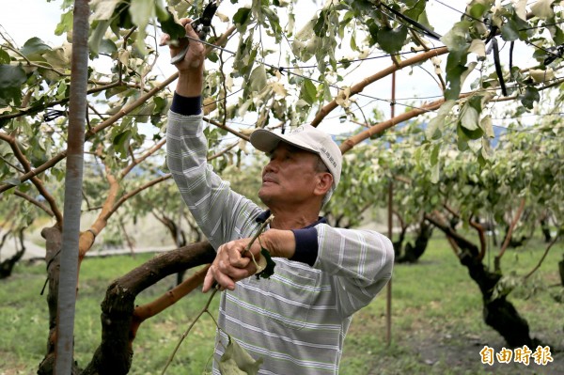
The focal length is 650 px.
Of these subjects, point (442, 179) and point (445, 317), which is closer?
point (442, 179)

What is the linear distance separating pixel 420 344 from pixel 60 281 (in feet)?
20.5

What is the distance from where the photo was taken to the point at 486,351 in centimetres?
596

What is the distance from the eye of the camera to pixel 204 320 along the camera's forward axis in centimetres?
766

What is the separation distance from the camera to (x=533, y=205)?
6148mm

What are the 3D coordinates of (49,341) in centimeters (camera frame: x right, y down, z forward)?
(-79, 53, 222)

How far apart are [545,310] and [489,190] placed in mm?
3115

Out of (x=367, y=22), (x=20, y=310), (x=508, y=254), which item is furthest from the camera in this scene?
(x=508, y=254)

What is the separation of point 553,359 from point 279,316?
4.93 meters

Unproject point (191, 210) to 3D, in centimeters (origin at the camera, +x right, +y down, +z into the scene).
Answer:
(-25, 6, 176)

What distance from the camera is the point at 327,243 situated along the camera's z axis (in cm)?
126

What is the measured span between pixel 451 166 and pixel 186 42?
4.76 metres

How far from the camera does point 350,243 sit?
131cm

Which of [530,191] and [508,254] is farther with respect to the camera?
[508,254]

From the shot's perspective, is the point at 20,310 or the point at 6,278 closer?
the point at 20,310

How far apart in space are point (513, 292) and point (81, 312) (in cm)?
551

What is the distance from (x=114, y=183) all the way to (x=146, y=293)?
22.6 ft

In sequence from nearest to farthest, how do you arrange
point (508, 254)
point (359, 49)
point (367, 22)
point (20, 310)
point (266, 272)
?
point (266, 272), point (367, 22), point (359, 49), point (20, 310), point (508, 254)

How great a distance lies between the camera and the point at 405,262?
1388cm

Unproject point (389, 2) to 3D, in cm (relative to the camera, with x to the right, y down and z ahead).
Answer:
(30, -52, 183)

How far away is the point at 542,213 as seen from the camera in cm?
631

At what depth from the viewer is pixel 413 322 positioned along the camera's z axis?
775cm

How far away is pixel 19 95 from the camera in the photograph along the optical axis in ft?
4.47
